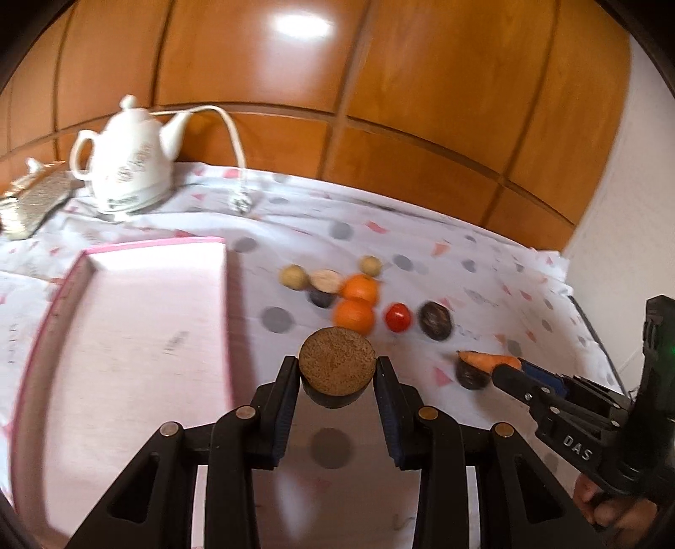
(1) Estimate the real-world distance between the halved brown fruit @ <338, 363> and the pink tray @ <139, 338>. I need it in centimeters.
Solution: About 17.7 cm.
(2) Say which is nearer to the lens: the pink tray @ <139, 338> or the halved brown fruit @ <338, 363>.
Solution: The halved brown fruit.
(3) The spot at <260, 190> is how far from the camera in centimeters?
Solution: About 42.7 cm.
(4) How far would I have to move to get from the spot at <409, 489> to the spot at <519, 342> in a straight line in centimeters?
Solution: About 27.3 cm.
(5) So how far away from us is the spot at <495, 240> in this picture in centimeters?
Solution: About 52.9 cm.
